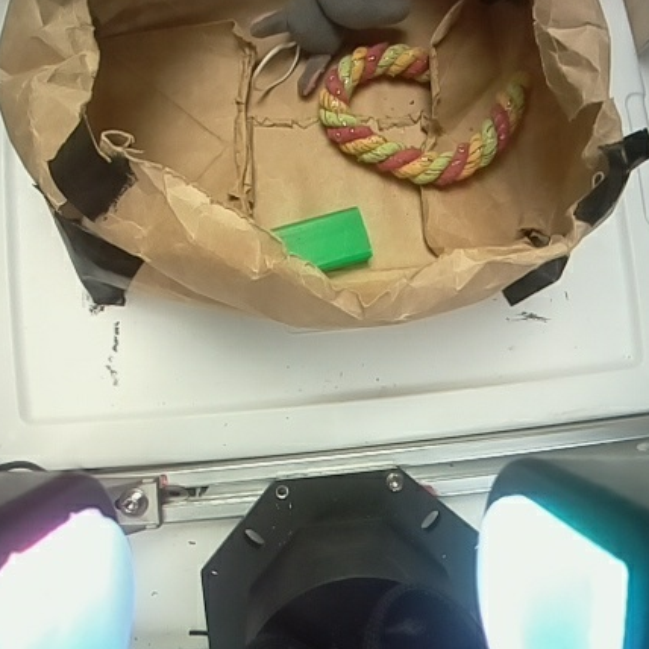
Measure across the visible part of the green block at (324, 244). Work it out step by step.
True span ≈ 3.0 cm
Edge pixels: (317, 217), (331, 270)
Span in pixels = sqrt((331 - 317)^2 + (270 - 217)^2) = 55 px
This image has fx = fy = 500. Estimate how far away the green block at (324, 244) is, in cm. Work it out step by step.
Distance = focal length * true span / span in pixels = 500 * 3.0 / 55 = 27.3 cm
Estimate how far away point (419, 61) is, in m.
0.279
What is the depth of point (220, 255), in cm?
16.8
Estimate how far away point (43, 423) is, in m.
0.286
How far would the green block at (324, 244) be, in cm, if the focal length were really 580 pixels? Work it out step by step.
Distance = focal length * true span / span in pixels = 580 * 3.0 / 55 = 31.6 cm
